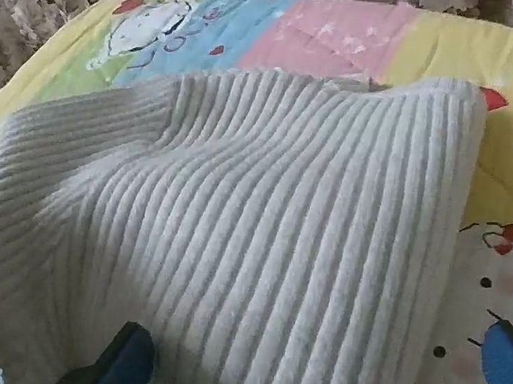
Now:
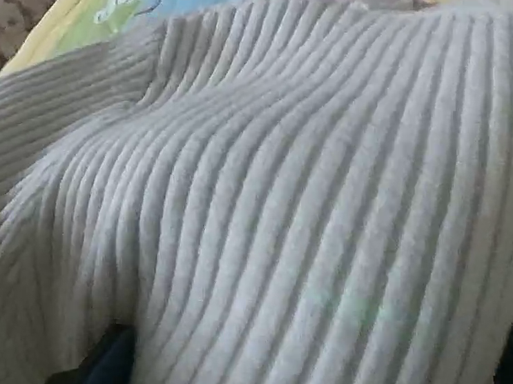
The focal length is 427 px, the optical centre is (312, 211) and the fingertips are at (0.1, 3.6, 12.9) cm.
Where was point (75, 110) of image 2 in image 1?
[102, 141]
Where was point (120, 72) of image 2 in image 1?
[142, 115]
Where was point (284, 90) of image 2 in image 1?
[277, 146]
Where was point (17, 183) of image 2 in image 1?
[53, 192]
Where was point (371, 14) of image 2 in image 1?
[341, 93]
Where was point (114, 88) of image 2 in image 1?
[135, 127]
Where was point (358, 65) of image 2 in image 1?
[332, 131]
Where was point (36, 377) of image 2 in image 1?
[55, 361]
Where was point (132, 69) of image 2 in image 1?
[151, 114]
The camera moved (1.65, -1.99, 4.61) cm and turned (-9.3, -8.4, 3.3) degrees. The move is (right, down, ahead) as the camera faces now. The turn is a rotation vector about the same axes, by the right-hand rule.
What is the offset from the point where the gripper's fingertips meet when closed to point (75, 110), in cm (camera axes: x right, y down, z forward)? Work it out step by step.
Same point in image 1: (102, 141)
Lens distortion: too large to triangulate
Estimated depth ≈ 14.0 cm
Right of the camera ≈ -8.9 cm
Down from the camera ≈ -3.8 cm
Offset = (right, down, depth) - fingertips = (-8.9, -3.8, 14.0) - (0.1, 3.6, 12.9) = (-9.0, -7.4, 1.1) cm
Between the fingers? no
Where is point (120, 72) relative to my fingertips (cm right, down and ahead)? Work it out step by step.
Same point in image 1: (142, 115)
Lens distortion: noticeable, but triangulation still works here
With the camera's turn undone = (142, 115) rotated by (9.3, 8.4, -3.3) degrees = (198, 54)
Parallax in x = 198 - 120 = 78 px
Pixels from centre = 198 - 312 = -114 px
Depth = (focal length * move right - pixels from centre * move ahead) / parallax = (427 * 1.65 - (-114) * 4.61) / 78 = (704.55 - (-525.54)) / 78 = 1230.09 / 78 = 15.8 cm
Right of the camera ≈ -8.0 cm
Down from the camera ≈ -5.8 cm
Offset = (right, down, depth) - fingertips = (-8.0, -5.8, 15.8) - (0.1, 3.6, 12.9) = (-8.1, -9.4, 2.9) cm
Between the fingers? no
